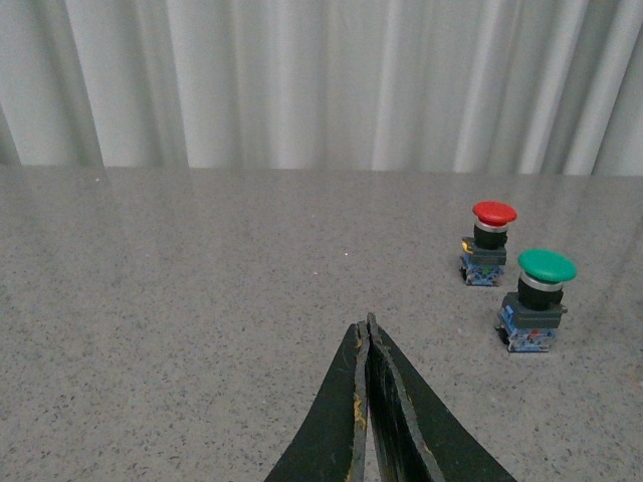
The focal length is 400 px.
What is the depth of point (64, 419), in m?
0.252
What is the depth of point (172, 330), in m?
0.326
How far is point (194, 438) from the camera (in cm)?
24.1
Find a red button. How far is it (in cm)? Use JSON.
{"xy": [494, 213], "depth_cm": 35.3}
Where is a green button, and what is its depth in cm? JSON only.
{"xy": [544, 265], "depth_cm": 27.9}
